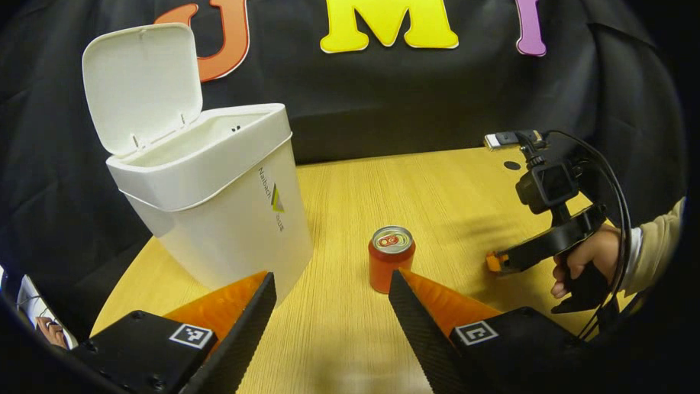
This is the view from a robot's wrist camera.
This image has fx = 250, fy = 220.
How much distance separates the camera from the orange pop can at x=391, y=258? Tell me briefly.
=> Estimated at 11 inches.
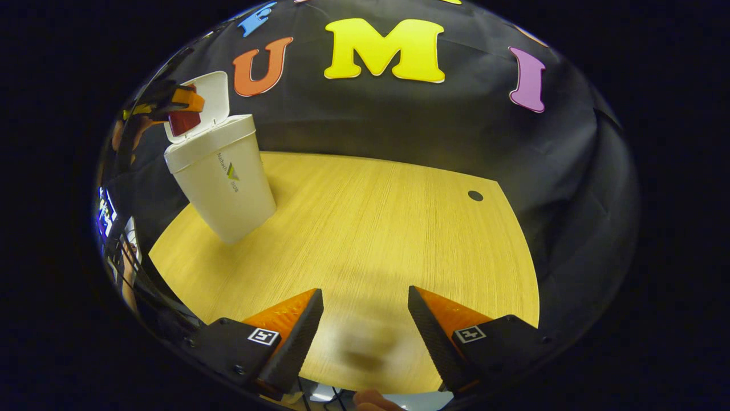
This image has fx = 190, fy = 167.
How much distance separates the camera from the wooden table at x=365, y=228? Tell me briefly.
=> Estimated at 16 inches.
